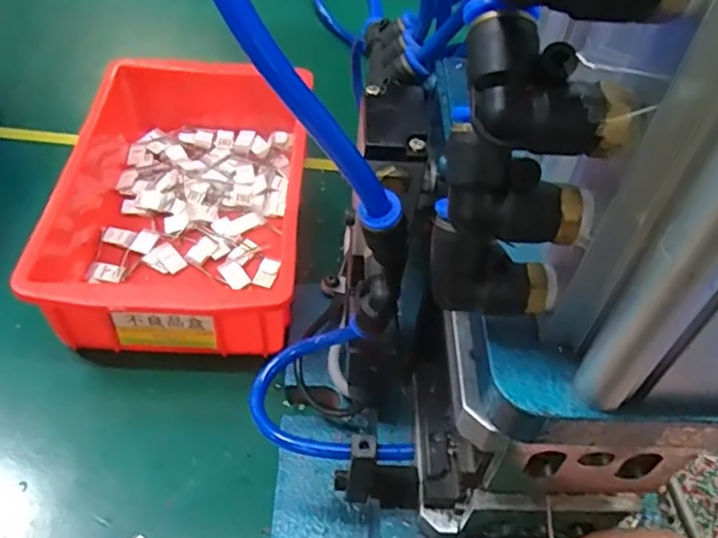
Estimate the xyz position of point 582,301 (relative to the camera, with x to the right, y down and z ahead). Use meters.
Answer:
(0.050, 0.007, 0.142)

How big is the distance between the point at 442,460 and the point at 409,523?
1.27 inches

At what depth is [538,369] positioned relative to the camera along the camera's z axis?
0.153 m

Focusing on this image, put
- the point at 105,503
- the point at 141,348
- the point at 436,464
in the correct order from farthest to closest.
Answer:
the point at 141,348 > the point at 105,503 > the point at 436,464

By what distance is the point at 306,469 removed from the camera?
296 millimetres

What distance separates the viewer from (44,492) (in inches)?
11.69

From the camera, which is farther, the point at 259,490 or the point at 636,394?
the point at 259,490

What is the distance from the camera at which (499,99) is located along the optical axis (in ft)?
0.365

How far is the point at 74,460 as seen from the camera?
0.307 metres

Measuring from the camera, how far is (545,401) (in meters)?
0.149

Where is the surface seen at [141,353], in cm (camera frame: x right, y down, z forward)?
(-12.0, 4.6, 34.8)

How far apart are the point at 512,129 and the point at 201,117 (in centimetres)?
36.8

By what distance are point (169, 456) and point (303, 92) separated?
0.211m

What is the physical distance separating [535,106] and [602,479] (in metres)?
0.148

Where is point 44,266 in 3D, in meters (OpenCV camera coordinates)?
(-0.168, -0.001, 0.337)

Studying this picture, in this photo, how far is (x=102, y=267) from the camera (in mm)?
369

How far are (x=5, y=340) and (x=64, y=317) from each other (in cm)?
5.9

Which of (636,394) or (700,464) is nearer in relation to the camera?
(636,394)

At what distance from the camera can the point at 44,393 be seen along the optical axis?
324mm

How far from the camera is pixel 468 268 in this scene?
0.147 metres

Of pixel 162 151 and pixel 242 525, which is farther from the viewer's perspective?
pixel 162 151

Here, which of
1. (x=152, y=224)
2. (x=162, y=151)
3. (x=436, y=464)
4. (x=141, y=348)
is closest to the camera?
(x=436, y=464)

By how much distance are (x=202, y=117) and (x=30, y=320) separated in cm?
17.8
